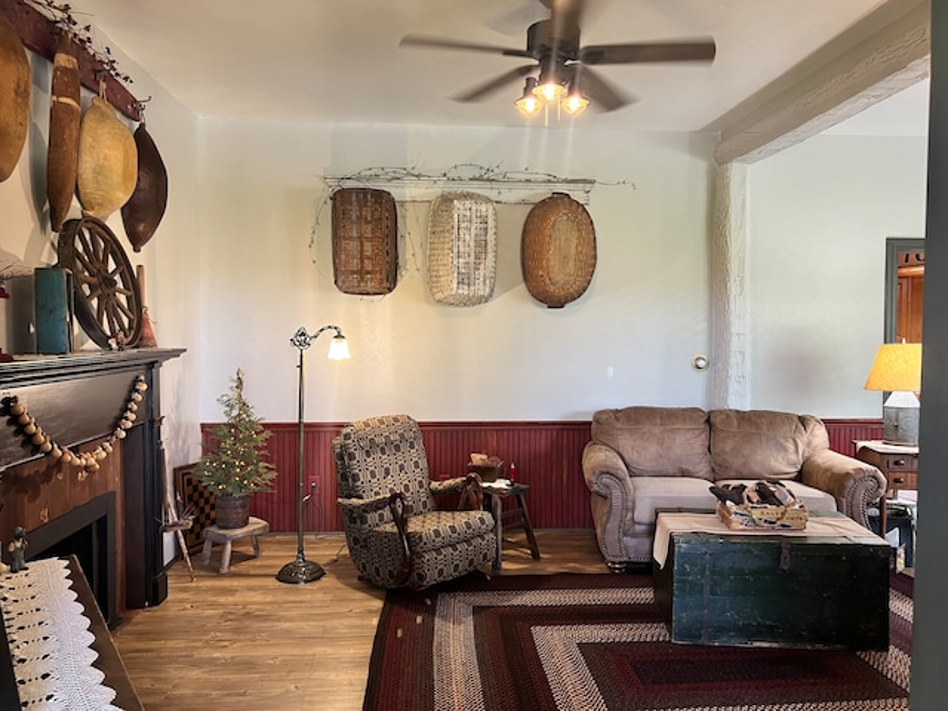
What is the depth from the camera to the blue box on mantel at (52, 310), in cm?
253.3
